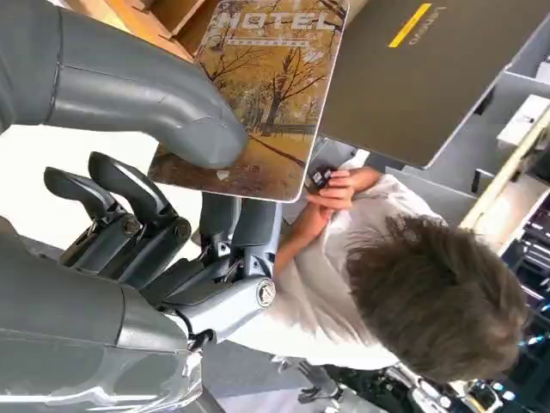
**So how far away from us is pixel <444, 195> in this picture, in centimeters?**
248.8 centimeters

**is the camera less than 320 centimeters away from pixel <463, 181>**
Yes

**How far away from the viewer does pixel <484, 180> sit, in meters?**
2.441 meters

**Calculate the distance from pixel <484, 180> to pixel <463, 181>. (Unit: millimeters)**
114 millimeters

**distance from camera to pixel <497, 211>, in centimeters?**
263.7 centimeters

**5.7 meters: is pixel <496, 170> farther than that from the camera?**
No

